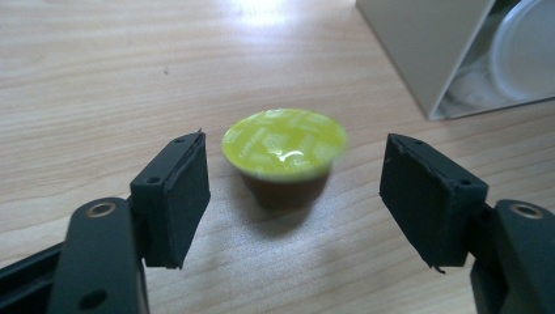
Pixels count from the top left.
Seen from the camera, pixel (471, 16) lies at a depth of 0.137 m.
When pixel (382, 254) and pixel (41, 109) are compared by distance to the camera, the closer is pixel (382, 254).
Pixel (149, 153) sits 0.151 m from the camera.
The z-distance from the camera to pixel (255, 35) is 0.205 m.
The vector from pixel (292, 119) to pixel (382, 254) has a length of 0.087 m.
